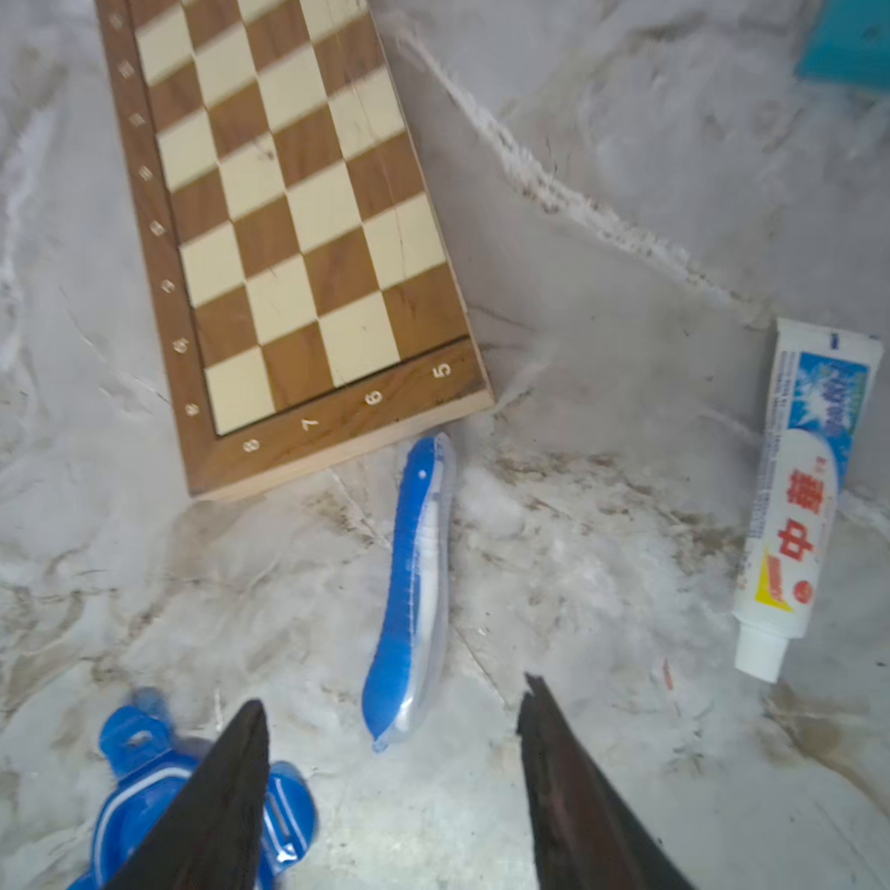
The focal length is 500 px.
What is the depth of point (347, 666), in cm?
20.1
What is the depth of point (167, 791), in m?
0.213
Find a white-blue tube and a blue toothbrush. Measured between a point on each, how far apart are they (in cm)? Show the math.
White-blue tube: at (803, 494), depth ≈ 14.8 cm
Blue toothbrush: at (410, 587), depth ≈ 18.2 cm
Difference across the image ≈ 12.1 cm
Depth difference = 18.2 - 14.8 = 3.4 cm
Straight-line distance = √(difference across the image² + depth difference²) = √(12.1² + 3.4²) = 12.6 cm
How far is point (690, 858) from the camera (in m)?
0.161
